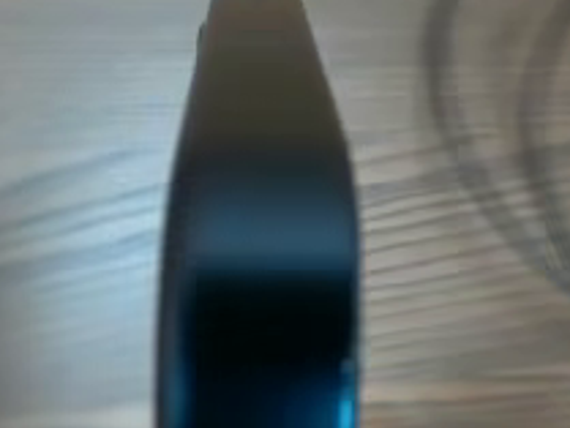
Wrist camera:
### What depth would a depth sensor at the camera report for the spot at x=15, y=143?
The camera is 39.5 centimetres from the spot at x=15, y=143.

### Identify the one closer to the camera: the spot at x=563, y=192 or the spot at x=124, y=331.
The spot at x=124, y=331 is nearer the lens.

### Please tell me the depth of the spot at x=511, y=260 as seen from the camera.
Roughly 46.1 centimetres.

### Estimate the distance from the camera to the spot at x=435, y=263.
It's 44.9 centimetres away.

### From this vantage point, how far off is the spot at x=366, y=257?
Looks like 43.8 centimetres.

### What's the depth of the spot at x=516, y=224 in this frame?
46.4 centimetres.

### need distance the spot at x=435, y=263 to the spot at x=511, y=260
About 4.2 centimetres.

